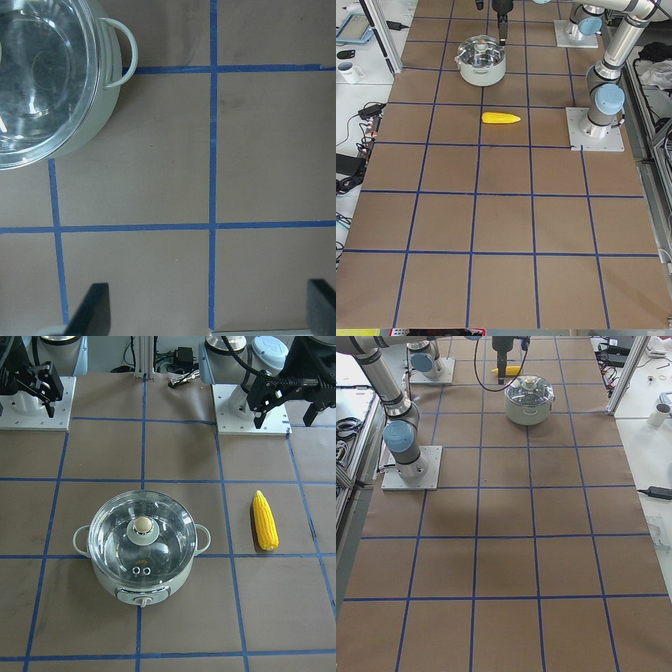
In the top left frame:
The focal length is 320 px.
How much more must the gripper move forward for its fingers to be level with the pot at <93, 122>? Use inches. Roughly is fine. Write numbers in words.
nine inches
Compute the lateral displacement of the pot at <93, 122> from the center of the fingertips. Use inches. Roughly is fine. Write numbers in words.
five inches to the left
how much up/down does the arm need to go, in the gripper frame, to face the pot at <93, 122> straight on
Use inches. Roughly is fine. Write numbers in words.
four inches up
